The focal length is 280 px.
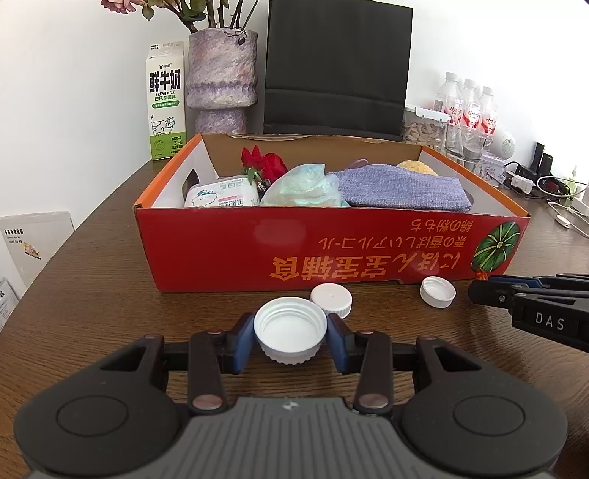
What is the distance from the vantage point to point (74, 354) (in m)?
0.134

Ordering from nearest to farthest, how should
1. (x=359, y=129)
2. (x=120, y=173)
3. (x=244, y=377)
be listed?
1. (x=244, y=377)
2. (x=359, y=129)
3. (x=120, y=173)

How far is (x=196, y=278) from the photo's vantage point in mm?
188

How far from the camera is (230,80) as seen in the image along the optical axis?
16.13 inches

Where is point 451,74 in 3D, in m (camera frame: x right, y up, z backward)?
(0.348, 0.369, -0.480)

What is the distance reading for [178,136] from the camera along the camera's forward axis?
1.579ft

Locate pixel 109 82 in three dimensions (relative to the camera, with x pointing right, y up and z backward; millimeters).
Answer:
(-419, 364, -470)

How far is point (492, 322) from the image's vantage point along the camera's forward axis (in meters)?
0.182

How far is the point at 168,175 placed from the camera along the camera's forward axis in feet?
0.693

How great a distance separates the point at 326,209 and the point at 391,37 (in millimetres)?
431

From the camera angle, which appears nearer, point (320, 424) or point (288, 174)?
point (320, 424)

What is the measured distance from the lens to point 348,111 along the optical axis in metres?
0.463

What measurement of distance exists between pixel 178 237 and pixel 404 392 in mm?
164

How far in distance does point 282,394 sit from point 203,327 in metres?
0.069

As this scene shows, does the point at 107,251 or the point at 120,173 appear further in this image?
the point at 120,173

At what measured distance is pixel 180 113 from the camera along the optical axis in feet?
1.504

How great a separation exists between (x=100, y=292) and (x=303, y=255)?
0.166 metres

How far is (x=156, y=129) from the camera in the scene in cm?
45.7

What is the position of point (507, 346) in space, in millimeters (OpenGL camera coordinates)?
(163, -79, -159)

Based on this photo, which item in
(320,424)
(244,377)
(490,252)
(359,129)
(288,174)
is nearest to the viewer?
(320,424)

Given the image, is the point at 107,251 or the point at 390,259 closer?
the point at 390,259

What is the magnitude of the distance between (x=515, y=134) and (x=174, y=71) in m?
0.866

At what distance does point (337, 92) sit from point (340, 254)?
1.228ft
